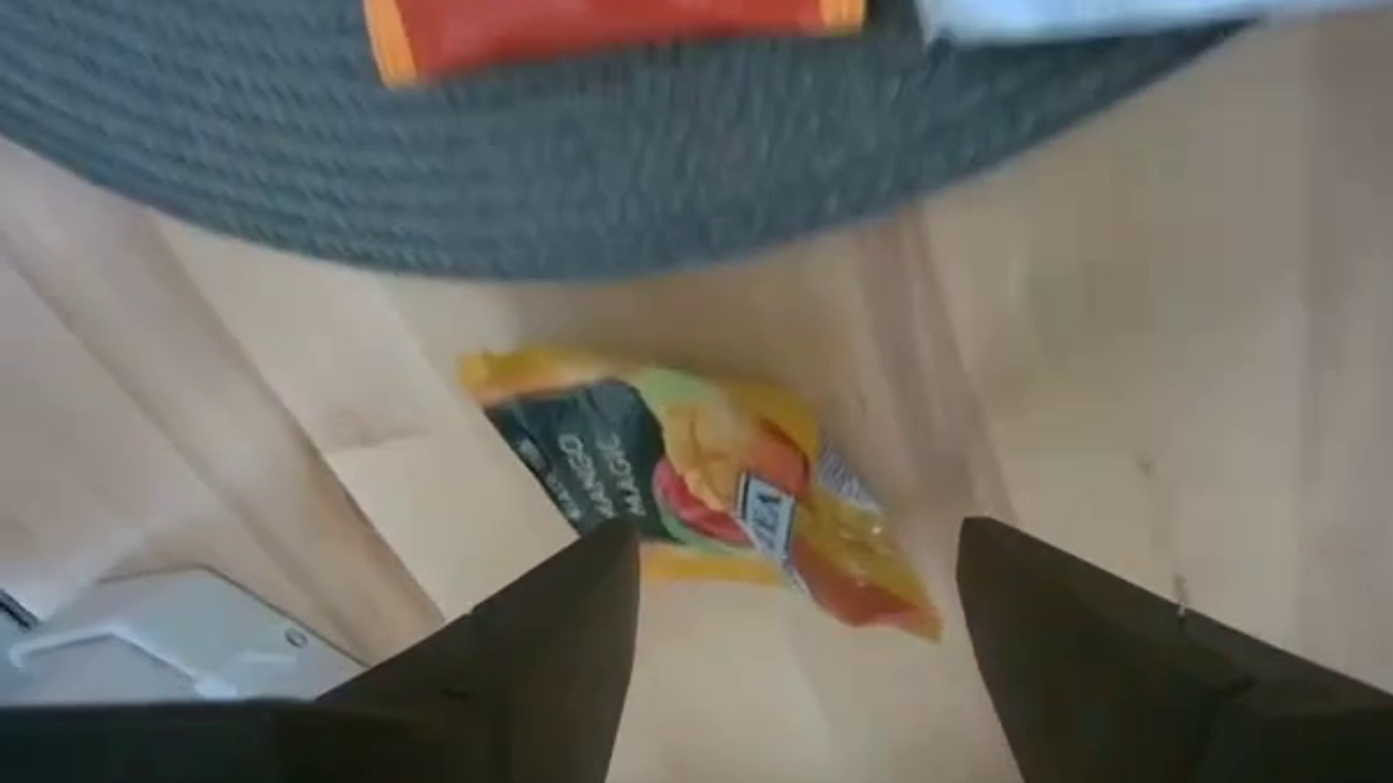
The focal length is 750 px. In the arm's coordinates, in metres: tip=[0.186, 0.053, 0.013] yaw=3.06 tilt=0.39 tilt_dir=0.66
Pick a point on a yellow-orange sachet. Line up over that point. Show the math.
Yellow-orange sachet: at (694, 492)
Where the gripper would land: (819, 511)
Gap right in the picture ≈ -0.021 m
Gap up in the picture ≈ -0.003 m
Picture right, in the arm's axes = (cos(yaw), sin(yaw)) = (cos(3.06), sin(3.06)) = (-0.997, 0.082)
Picture up, in the arm's axes = (-sin(yaw), cos(yaw)) = (-0.082, -0.997)
Move = gap right × picture right + gap up × picture up = -0.021 × (-0.997, 0.082) + (-0.003) × (-0.082, -0.997) = (0.021, 0.001) m
New position = tip + move = (0.186, 0.053) + (0.021, 0.001) = (0.207, 0.054) m
Length of the move = √(0.021² + 0.001²) = 0.021 m
Lined up to begin with (within 0.02 m)? 0.021 ≥ 0.02, so no
